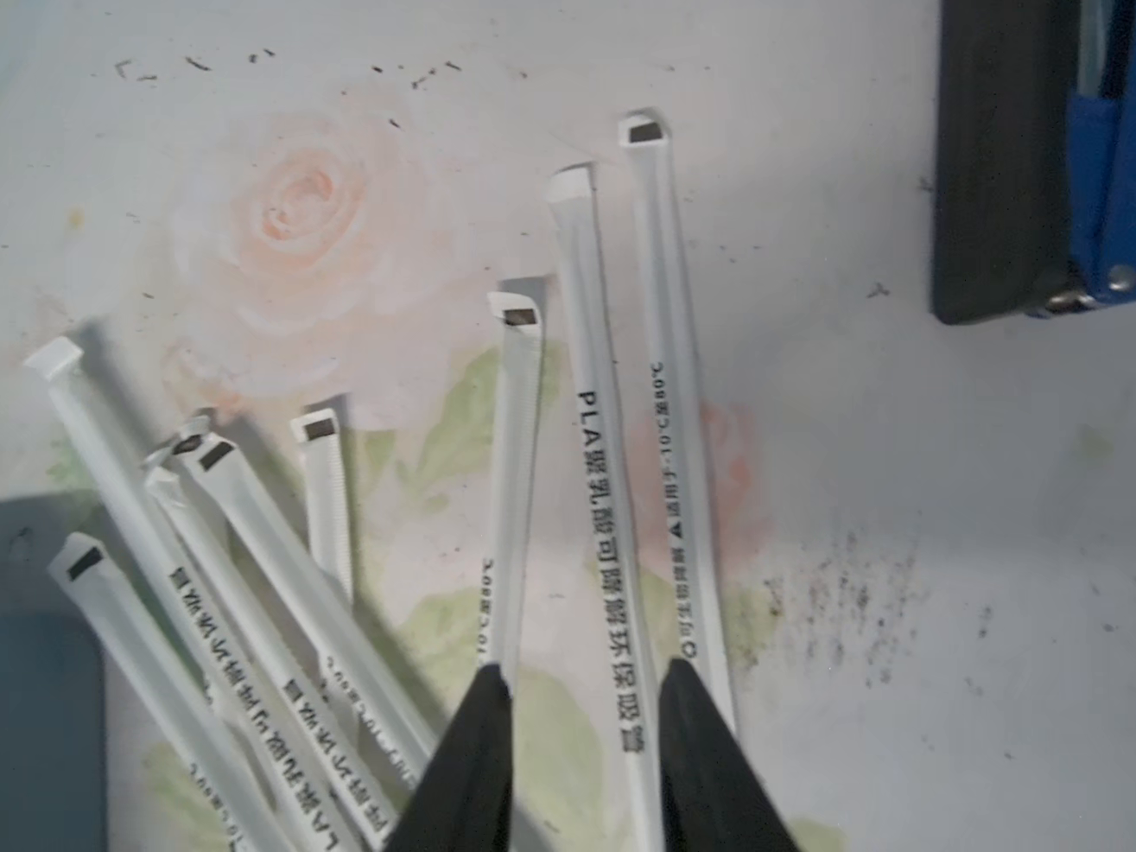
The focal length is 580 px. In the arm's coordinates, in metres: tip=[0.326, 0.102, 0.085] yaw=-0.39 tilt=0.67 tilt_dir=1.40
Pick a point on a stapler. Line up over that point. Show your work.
Stapler: pixel (1035, 84)
Going straight down, the gripper lands at: (617, 591)
Error right in the image ~ 0.108 m
Error up in the image ~ 0.121 m
Image right, in the arm's axes = (cos(yaw), sin(yaw)) = (cos(-0.39), sin(-0.39)) = (0.925, -0.380)
Image up, in the arm's axes = (-sin(yaw), cos(yaw)) = (0.380, 0.925)
Move = error right * image right + error up * image up = 0.108 * (0.925, -0.380) + 0.121 * (0.380, 0.925) = (0.146, 0.071) m
New position = tip + move = (0.326, 0.102) + (0.146, 0.071) = (0.472, 0.173) m
Length of the move = sqrt(0.146**2 + 0.071**2) = 0.162 m
Lined up already (within 0.02 m)? 0.162 >= 0.02, so no
